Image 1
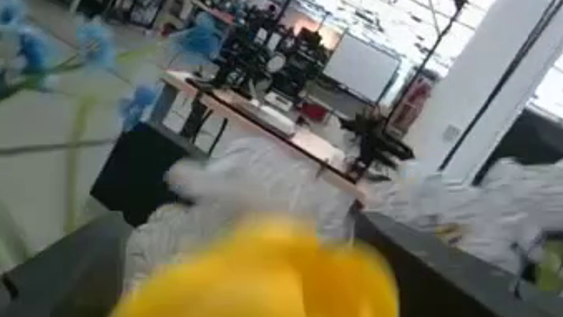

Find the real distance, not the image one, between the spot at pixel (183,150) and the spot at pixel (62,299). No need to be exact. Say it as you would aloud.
Two hundred sixty centimetres

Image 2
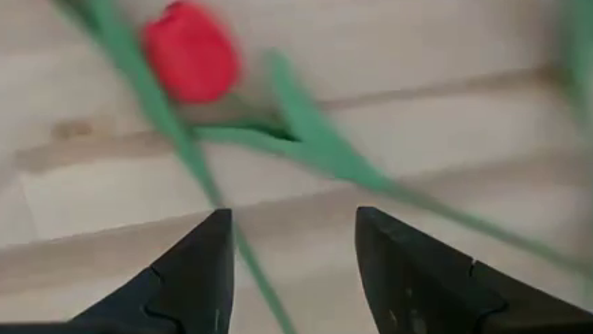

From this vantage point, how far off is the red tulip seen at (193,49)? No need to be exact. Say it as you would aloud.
Nineteen centimetres

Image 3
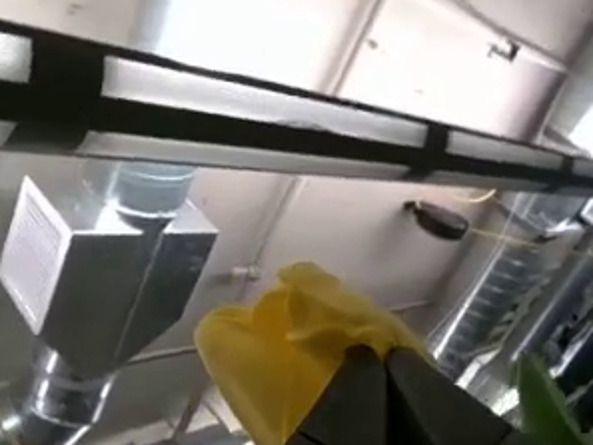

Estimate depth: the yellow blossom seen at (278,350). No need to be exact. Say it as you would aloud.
Twelve centimetres

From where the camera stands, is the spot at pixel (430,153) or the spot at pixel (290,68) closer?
The spot at pixel (430,153)

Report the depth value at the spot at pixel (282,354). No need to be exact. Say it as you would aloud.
Twelve centimetres

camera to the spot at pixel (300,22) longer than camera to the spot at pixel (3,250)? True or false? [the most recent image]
True

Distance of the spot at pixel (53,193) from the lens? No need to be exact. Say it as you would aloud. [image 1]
Two hundred fifty-six centimetres

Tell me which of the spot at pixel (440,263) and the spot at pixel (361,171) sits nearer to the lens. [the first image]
The spot at pixel (440,263)

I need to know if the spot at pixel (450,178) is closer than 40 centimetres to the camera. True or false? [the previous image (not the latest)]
True

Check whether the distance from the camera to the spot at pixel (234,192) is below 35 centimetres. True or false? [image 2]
True

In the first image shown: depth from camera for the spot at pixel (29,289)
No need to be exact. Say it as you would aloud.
Seven centimetres

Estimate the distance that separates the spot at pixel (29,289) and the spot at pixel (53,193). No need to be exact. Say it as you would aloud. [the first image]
Two hundred seventy-three centimetres

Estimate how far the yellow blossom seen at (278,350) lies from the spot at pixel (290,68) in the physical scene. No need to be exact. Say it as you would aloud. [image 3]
Two hundred forty-eight centimetres

